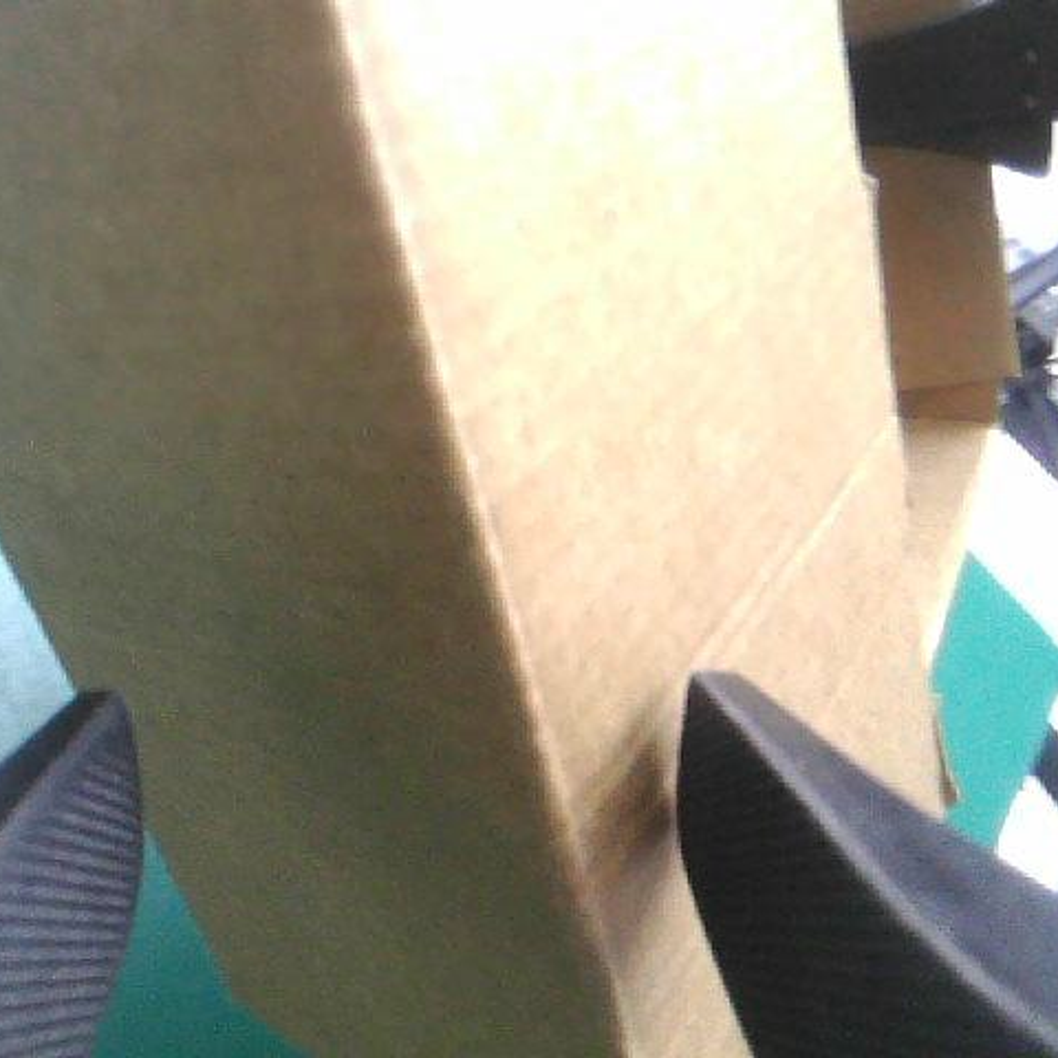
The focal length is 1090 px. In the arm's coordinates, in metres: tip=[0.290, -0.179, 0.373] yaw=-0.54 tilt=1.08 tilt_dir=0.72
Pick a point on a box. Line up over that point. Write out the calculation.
Box: at (404, 373)
Where the gripper would land: (412, 760)
Error right in the picture: about -0.022 m
Error up in the picture: about 0.017 m
Picture right, in the arm's axes = (cos(yaw), sin(yaw)) = (cos(-0.54), sin(-0.54)) = (0.858, -0.514)
Picture up, in the arm's axes = (-sin(yaw), cos(yaw)) = (0.514, 0.858)
Move = error right * picture right + error up * picture up = -0.022 * (0.858, -0.514) + 0.017 * (0.514, 0.858) = (-0.010, 0.026) m
Target = tip + move = (0.290, -0.179) + (-0.010, 0.026) = (0.280, -0.153) m
Length of the move = sqrt((-0.010)^2 + 0.026^2) = 0.028 m
Lined up already (within 0.02 m)? 0.028 >= 0.02, so no
